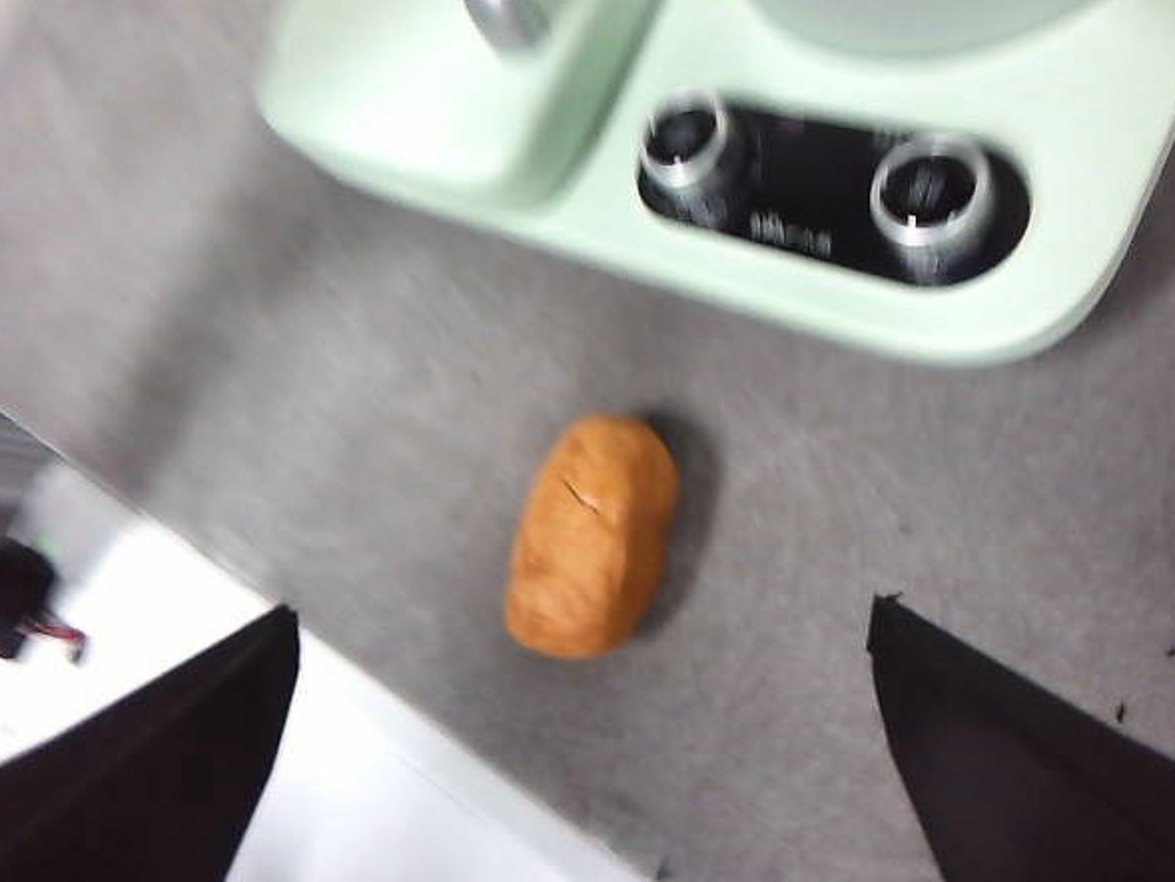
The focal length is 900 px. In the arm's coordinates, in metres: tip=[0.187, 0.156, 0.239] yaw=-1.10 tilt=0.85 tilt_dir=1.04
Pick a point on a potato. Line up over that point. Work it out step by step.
Potato: pixel (589, 553)
Going straight down, the gripper lands at: (918, 686)
Gap right in the picture ≈ -0.096 m
Gap up in the picture ≈ 0.043 m
Picture right, in the arm's axes = (cos(yaw), sin(yaw)) = (cos(-1.10), sin(-1.10)) = (0.454, -0.891)
Picture up, in the arm's axes = (-sin(yaw), cos(yaw)) = (0.891, 0.454)
Move = gap right × picture right + gap up × picture up = -0.096 × (0.454, -0.891) + 0.043 × (0.891, 0.454) = (-0.005, 0.105) m
New position = tip + move = (0.187, 0.156) + (-0.005, 0.105) = (0.182, 0.261) m
Distance to move = √((-0.005)² + 0.105²) = 0.105 m
Lined up already (within 0.02 m)? 0.105 ≥ 0.02, so no
